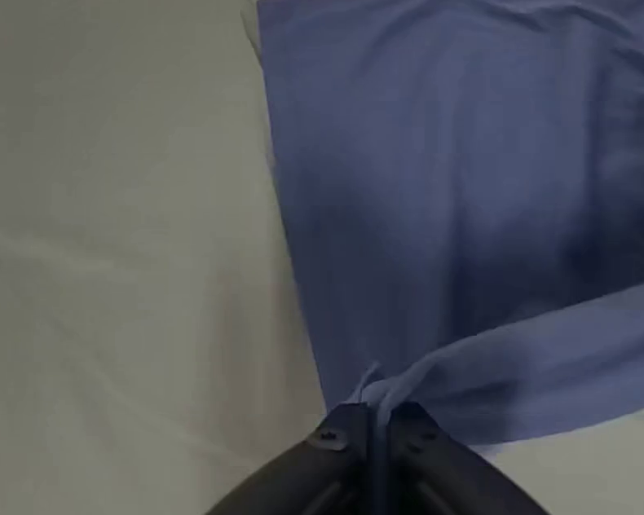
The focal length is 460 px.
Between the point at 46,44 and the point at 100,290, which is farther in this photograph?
the point at 46,44

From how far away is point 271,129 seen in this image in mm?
308

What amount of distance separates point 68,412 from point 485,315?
0.826ft

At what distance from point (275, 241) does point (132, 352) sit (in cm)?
11.0

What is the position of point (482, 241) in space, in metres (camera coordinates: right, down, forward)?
(0.091, -0.008, 0.254)

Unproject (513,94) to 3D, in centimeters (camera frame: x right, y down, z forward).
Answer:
(13.5, -11.5, 29.4)

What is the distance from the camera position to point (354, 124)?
30.1 centimetres

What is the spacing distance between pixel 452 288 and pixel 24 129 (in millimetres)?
384

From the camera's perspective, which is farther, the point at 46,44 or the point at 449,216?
the point at 46,44

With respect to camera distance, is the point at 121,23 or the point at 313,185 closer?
the point at 313,185

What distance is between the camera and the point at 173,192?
30.2 cm

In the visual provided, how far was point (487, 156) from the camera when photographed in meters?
0.277

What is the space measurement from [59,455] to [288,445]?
0.477 ft

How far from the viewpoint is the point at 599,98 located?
282 millimetres

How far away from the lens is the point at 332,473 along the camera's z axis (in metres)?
0.083

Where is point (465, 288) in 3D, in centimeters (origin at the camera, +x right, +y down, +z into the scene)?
(7.7, 1.8, 24.4)

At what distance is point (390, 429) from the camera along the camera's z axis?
0.100m

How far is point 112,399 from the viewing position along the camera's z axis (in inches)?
9.90

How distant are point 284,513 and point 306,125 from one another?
0.269 m

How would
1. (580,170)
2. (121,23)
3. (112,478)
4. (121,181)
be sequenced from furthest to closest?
1. (121,23)
2. (121,181)
3. (580,170)
4. (112,478)

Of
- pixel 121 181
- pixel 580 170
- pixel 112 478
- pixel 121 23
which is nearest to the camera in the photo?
pixel 112 478

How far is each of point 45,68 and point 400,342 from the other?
430mm

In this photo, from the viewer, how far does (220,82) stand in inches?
13.34
